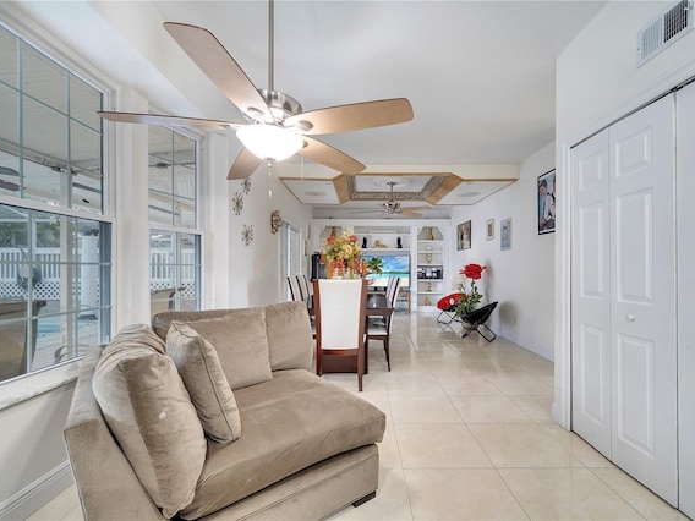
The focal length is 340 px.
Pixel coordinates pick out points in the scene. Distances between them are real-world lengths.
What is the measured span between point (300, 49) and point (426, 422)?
2.82 m

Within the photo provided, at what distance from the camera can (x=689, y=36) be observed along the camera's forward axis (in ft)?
4.78

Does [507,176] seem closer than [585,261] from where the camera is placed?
No

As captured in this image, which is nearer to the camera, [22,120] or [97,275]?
[22,120]

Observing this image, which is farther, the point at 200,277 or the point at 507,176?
the point at 507,176

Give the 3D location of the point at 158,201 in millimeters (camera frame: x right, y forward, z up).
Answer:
(-1423, 2628, 448)

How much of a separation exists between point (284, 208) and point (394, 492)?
4.62 metres

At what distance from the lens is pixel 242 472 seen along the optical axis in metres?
1.30

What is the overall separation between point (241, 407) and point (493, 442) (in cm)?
164

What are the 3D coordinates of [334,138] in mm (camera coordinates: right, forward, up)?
(-140, 3954, 1420)

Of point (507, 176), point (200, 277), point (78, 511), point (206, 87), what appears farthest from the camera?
point (507, 176)

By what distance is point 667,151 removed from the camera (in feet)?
5.15

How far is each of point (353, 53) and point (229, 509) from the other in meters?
2.67

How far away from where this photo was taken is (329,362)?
3.71 m

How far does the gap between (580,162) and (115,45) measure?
113 inches

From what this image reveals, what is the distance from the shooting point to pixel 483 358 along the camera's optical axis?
13.7 ft

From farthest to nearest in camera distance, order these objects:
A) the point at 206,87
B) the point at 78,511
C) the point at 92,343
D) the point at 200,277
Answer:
1. the point at 200,277
2. the point at 206,87
3. the point at 92,343
4. the point at 78,511

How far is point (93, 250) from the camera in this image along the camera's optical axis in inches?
83.0

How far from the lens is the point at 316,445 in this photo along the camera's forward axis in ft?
4.88

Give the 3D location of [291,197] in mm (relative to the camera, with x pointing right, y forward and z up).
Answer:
(-1001, 6229, 1150)

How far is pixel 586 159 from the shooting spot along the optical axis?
2140mm

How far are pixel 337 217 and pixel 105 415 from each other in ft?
26.2

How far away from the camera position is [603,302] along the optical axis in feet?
6.56
